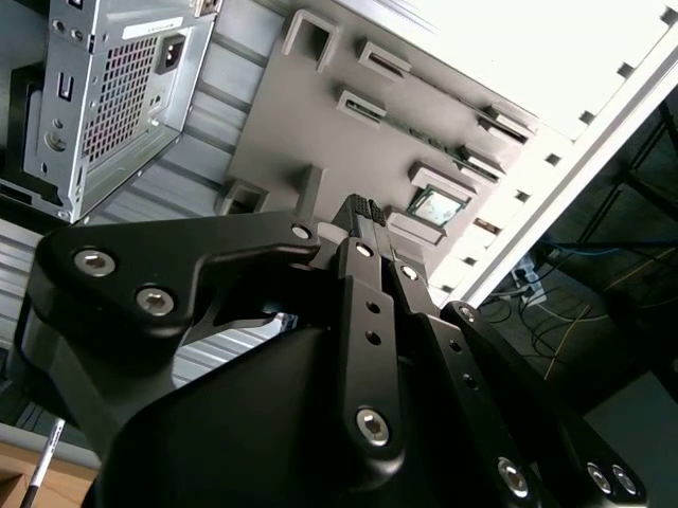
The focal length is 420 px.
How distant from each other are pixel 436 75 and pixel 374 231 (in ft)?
0.723

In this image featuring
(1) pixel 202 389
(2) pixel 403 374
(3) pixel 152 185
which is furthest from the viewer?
(3) pixel 152 185

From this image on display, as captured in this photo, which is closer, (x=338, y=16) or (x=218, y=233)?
(x=218, y=233)

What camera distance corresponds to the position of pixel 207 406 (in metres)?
0.063

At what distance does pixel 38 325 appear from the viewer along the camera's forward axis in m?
0.071

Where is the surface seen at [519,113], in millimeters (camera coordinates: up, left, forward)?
(111, -145, 333)

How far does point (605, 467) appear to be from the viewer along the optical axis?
0.084 metres

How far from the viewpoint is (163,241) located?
85 mm

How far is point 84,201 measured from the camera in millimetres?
228

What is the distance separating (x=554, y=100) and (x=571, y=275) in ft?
3.974

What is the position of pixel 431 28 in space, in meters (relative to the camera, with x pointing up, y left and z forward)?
(0.165, -0.069, 0.307)

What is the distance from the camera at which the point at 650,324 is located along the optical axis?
1.488 metres

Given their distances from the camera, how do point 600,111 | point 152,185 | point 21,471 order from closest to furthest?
1. point 600,111
2. point 152,185
3. point 21,471

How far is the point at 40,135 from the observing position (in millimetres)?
184

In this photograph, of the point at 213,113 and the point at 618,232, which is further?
the point at 618,232

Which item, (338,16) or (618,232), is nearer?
(338,16)

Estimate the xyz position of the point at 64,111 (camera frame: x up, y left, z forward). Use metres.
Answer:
(0.060, 0.117, 0.177)

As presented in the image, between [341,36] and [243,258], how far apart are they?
0.265 meters

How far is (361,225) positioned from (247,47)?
237 millimetres

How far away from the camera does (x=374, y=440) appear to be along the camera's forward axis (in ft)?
0.209

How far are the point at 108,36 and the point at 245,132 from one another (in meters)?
0.181

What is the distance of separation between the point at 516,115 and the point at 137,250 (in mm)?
330

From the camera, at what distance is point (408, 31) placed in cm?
30.8
